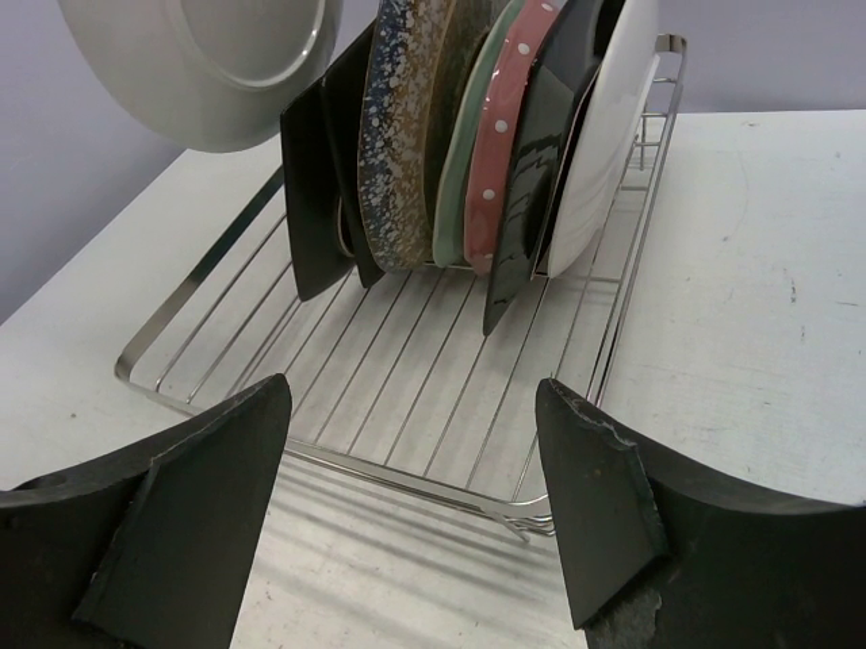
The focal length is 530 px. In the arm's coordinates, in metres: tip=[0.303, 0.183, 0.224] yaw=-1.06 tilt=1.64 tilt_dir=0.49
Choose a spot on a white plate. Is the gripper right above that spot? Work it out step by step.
White plate: pixel (206, 70)
Where the gripper would land: (529, 606)
Error right in the picture ≈ -0.115 m
Error up in the picture ≈ 0.217 m
Picture right, in the arm's axes = (cos(yaw), sin(yaw)) = (cos(-1.06), sin(-1.06)) = (0.489, -0.872)
Picture up, in the arm's axes = (-sin(yaw), cos(yaw)) = (0.872, 0.489)
Move = error right × picture right + error up × picture up = -0.115 × (0.489, -0.872) + 0.217 × (0.872, 0.489) = (0.133, 0.206) m
Goal = tip + move = (0.303, 0.183) + (0.133, 0.206) = (0.436, 0.389) m
Length of the move = √(0.133² + 0.206²) = 0.245 m
Lined up (within 0.02 m)? 0.245 ≥ 0.02, so no
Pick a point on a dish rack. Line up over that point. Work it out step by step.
Dish rack: pixel (413, 404)
Where the gripper would land: (529, 606)
Error right in the picture ≈ -0.070 m
Error up in the picture ≈ 0.145 m
Picture right, in the arm's axes = (cos(yaw), sin(yaw)) = (cos(-1.06), sin(-1.06)) = (0.489, -0.872)
Picture up, in the arm's axes = (-sin(yaw), cos(yaw)) = (0.872, 0.489)
Move = error right × picture right + error up × picture up = -0.070 × (0.489, -0.872) + 0.145 × (0.872, 0.489) = (0.092, 0.132) m
Goal = tip + move = (0.303, 0.183) + (0.092, 0.132) = (0.395, 0.315) m
Length of the move = √(0.092² + 0.132²) = 0.161 m
Lined up to begin with (within 0.02 m)? 0.161 ≥ 0.02, so no
